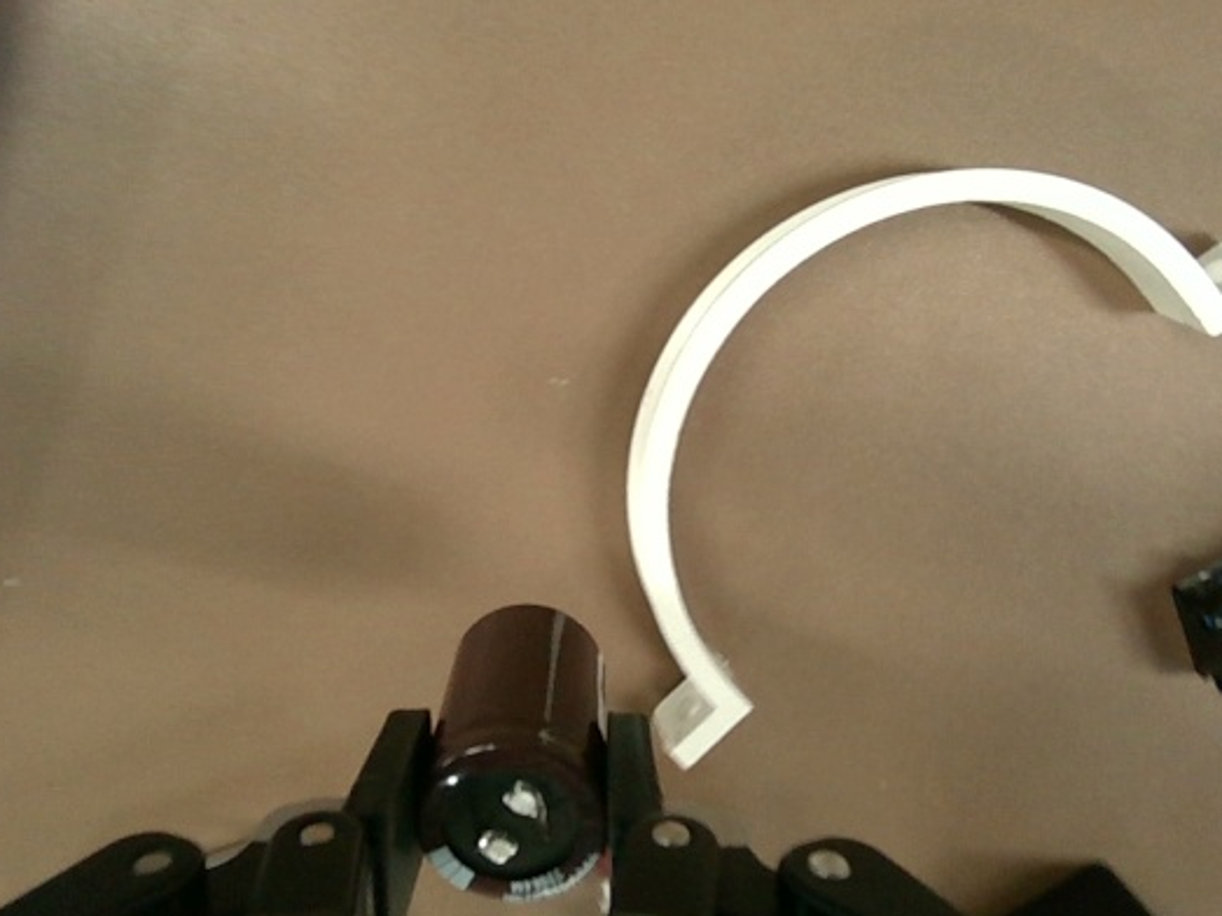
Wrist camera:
(1) Teleop here, how wide is the capacitor so I can set the jaws? Tell me briefly.
Solution: Just about 2.6 cm.
(2) what is distance of the capacitor to the camera
Answer in a sentence.
Solution: The depth is 13.9 cm.
